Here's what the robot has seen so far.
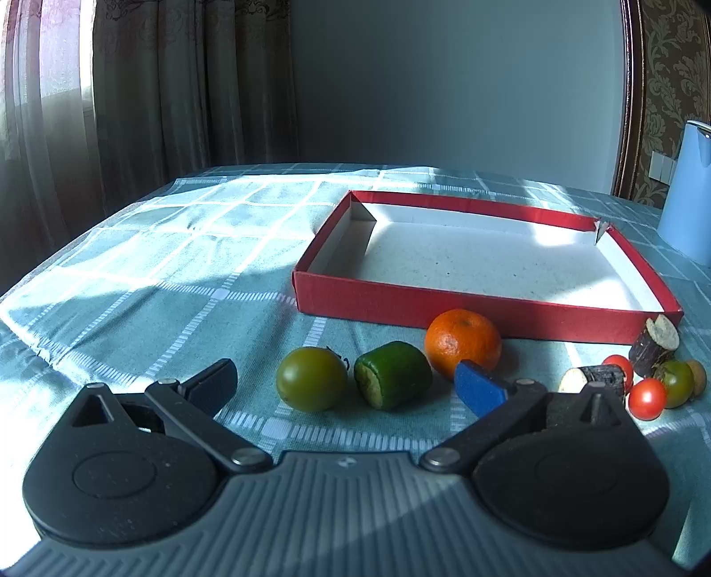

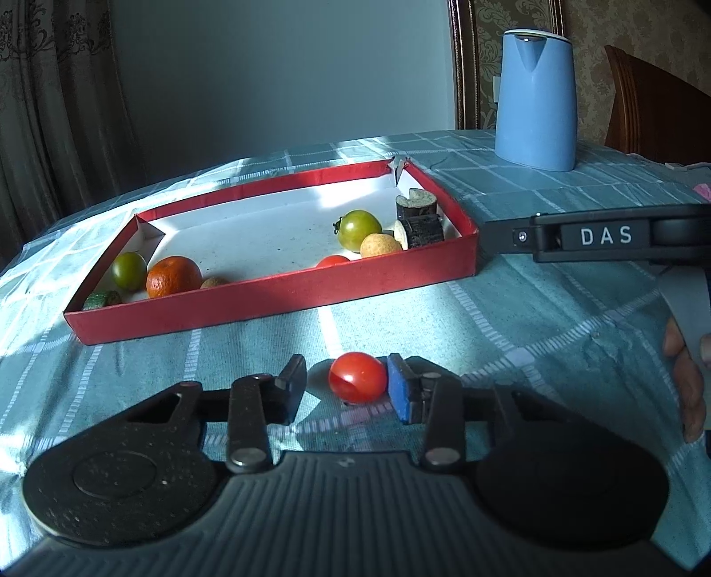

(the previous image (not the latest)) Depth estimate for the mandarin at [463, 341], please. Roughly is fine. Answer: Around 17 cm.
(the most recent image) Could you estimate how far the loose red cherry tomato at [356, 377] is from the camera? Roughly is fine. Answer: Around 15 cm.
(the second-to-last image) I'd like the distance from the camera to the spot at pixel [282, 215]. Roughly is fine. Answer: Around 39 cm.
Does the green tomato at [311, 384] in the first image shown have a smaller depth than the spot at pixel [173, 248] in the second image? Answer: Yep.
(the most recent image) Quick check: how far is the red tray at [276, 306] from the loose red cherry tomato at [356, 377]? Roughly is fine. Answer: Around 9 cm.
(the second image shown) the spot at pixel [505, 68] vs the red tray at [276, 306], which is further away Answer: The spot at pixel [505, 68].
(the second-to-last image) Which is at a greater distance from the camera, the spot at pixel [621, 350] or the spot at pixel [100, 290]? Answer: The spot at pixel [100, 290].
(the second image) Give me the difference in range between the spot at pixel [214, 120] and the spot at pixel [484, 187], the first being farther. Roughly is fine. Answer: Around 68 cm.
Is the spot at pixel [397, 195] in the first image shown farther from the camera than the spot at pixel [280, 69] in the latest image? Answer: Nope.
